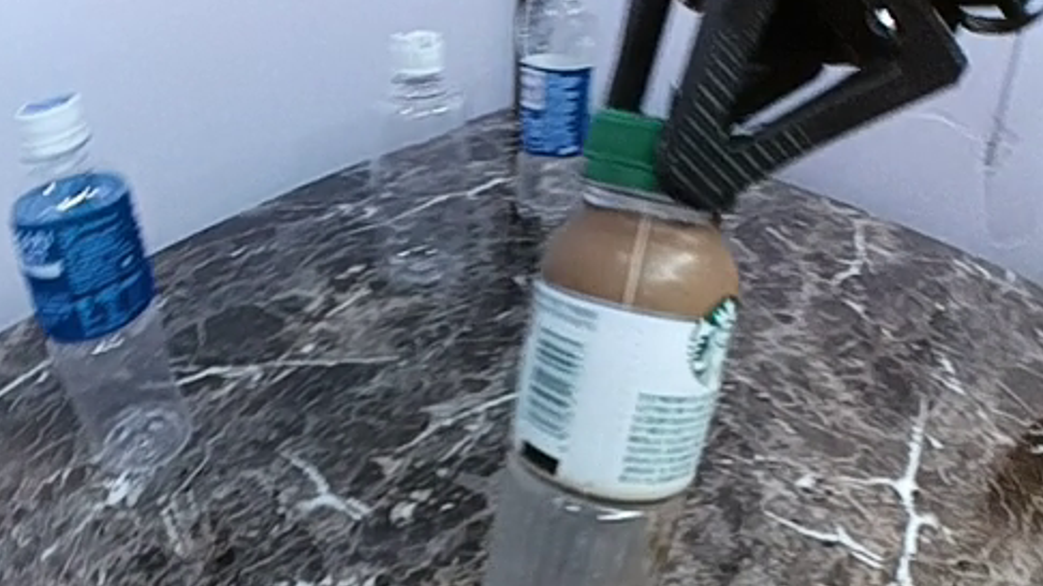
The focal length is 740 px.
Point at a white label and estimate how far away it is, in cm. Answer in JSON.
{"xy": [619, 381], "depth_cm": 16.3}
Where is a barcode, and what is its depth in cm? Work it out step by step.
Pixel: (556, 363)
Edges: (543, 433), (561, 336)
Span in pixels = √((561 − 543)² + (433 − 336)²) = 99 px
True span ≈ 2.4 cm
Distance from the camera = focal length × true span / span in pixels = 740 × 2.4 / 99 = 17.9 cm
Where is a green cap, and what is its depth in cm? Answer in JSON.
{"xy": [623, 138], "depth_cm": 15.2}
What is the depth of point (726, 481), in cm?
38.4
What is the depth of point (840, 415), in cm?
42.4
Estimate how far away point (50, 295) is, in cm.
31.2
